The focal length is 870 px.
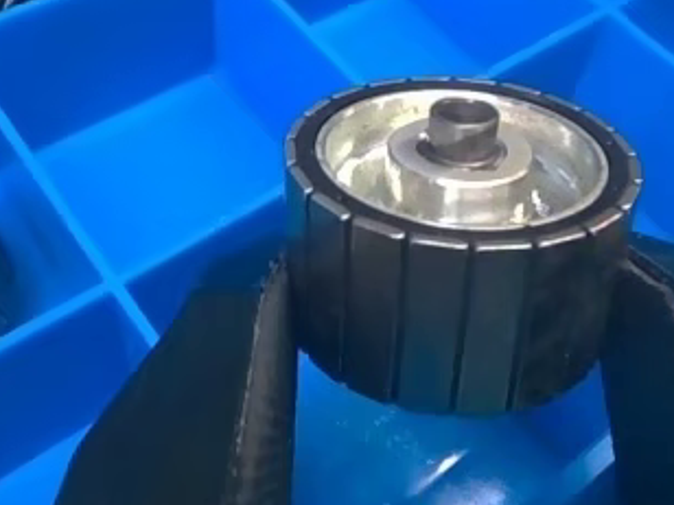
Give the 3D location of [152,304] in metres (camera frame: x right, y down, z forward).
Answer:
(-0.027, 0.008, 0.128)

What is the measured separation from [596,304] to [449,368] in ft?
0.051

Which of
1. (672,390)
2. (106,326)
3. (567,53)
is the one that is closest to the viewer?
(672,390)

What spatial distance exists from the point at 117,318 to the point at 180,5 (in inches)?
2.92

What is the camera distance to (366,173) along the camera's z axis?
0.089m

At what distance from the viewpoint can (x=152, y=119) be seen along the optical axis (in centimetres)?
18.1

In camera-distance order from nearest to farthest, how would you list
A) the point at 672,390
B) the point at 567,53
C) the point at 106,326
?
1. the point at 672,390
2. the point at 106,326
3. the point at 567,53

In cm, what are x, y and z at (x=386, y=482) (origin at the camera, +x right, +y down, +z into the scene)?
(0.8, 3.8, 14.7)

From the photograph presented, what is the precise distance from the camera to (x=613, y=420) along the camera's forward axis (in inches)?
3.47

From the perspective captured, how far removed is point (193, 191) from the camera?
0.172 m

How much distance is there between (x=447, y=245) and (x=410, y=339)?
0.46 inches

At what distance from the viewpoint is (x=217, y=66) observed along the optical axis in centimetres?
18.5

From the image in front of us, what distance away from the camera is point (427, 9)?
7.80 inches

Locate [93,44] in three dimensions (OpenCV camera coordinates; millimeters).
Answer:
(-47, -40, 163)

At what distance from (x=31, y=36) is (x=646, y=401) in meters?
0.125

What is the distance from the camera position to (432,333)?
8.1 cm

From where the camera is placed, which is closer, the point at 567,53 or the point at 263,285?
the point at 263,285

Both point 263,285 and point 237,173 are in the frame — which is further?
point 237,173

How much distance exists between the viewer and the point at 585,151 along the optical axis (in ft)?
0.295

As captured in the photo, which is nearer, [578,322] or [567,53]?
[578,322]

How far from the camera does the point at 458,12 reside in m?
0.191
